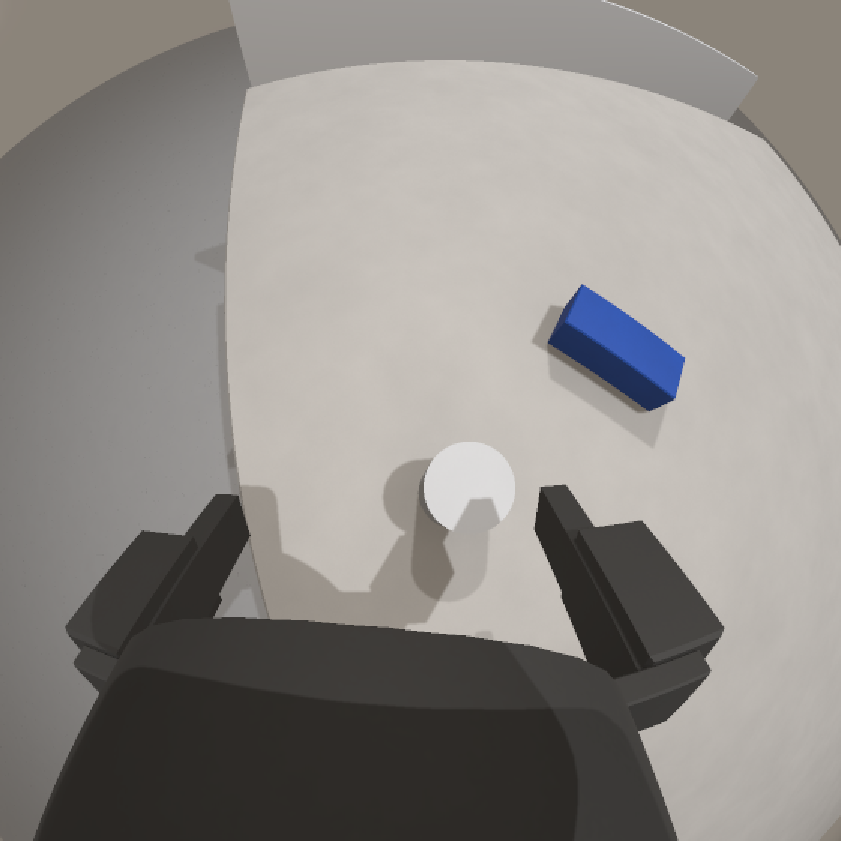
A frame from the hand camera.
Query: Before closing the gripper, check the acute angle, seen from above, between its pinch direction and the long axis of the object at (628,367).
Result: approximately 33 degrees
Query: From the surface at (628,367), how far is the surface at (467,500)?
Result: approximately 11 cm
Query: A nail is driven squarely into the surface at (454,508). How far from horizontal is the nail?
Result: approximately 90 degrees
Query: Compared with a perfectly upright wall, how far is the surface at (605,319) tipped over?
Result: approximately 90 degrees
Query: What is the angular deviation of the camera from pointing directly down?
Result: approximately 14 degrees
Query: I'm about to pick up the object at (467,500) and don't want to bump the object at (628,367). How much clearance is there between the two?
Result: approximately 8 cm
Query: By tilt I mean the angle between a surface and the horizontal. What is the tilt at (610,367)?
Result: approximately 90 degrees
